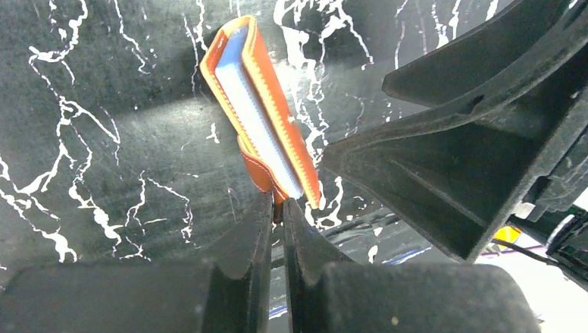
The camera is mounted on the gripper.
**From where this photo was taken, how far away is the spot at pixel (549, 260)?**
38.4 centimetres.

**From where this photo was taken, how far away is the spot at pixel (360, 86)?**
26.5 centimetres.

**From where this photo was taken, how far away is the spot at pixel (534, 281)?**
58.2 centimetres.

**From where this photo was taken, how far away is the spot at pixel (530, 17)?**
16.5 centimetres.

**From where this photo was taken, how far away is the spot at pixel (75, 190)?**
21.4 centimetres.

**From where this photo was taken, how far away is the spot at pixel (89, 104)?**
19.3 centimetres.

